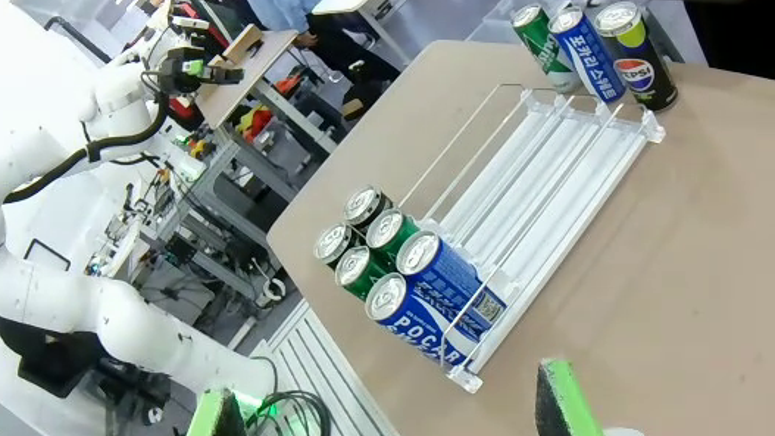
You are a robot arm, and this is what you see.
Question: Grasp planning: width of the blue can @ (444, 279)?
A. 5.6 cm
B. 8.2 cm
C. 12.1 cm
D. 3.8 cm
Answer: A.

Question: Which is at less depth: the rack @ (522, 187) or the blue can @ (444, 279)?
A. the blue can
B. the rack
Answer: A.

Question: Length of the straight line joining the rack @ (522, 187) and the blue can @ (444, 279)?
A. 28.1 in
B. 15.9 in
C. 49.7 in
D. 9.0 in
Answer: D.

